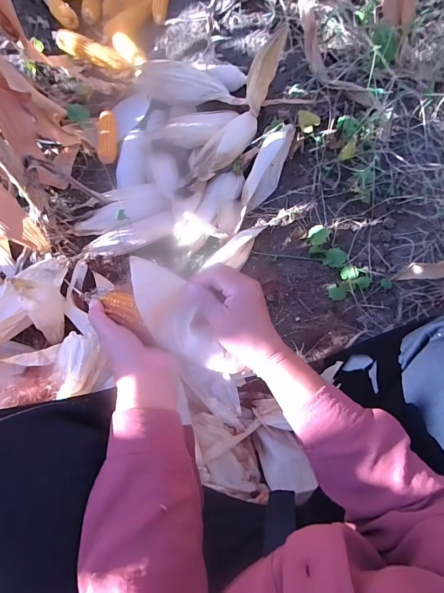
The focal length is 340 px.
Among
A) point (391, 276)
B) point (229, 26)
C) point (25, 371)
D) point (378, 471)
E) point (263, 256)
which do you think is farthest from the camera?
point (229, 26)

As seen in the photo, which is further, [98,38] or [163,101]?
[98,38]

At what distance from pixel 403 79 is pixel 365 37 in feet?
0.477

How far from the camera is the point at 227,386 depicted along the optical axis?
66.5 cm

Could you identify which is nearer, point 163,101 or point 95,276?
point 95,276

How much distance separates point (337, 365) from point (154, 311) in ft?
1.323

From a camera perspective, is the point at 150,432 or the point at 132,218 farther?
the point at 132,218

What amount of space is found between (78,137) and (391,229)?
737 millimetres

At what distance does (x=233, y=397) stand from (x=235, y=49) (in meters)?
0.856

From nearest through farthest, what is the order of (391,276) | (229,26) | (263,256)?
(391,276) → (263,256) → (229,26)

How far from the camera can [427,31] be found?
2.883ft

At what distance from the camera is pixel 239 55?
0.876m

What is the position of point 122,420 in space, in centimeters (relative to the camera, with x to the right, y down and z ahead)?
(-10.0, 12.4, 33.8)

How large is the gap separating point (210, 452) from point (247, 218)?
0.506 meters

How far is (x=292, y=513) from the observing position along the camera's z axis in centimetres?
36.9

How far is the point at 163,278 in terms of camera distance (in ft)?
1.192

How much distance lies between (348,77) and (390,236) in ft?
1.313

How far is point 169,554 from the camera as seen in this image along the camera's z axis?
29.9 centimetres

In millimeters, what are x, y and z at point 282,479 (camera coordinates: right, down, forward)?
(110, 333, 615)

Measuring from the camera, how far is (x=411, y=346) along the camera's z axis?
39.6 cm

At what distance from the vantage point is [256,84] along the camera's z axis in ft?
2.227

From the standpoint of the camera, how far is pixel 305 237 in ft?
2.415

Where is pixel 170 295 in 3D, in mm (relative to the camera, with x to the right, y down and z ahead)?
(-56, -1, 370)
